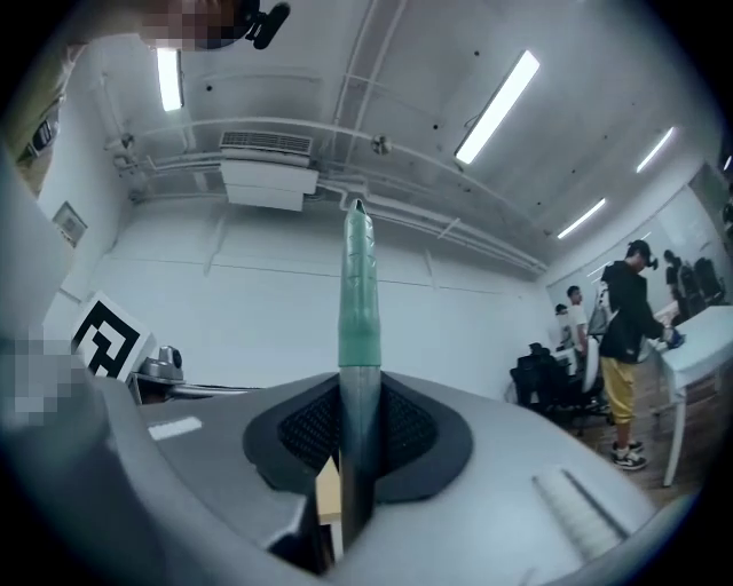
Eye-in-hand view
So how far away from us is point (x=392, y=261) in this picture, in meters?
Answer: 2.14 m
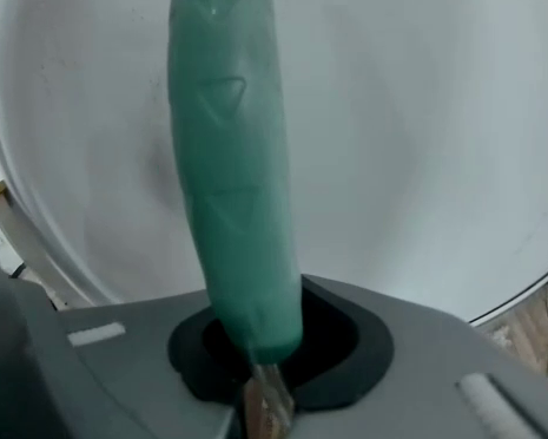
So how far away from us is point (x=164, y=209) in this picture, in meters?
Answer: 0.13 m
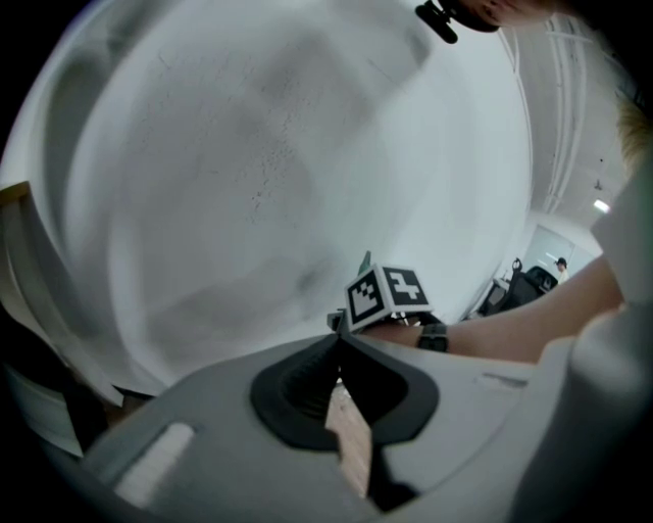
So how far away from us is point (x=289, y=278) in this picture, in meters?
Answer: 0.26 m
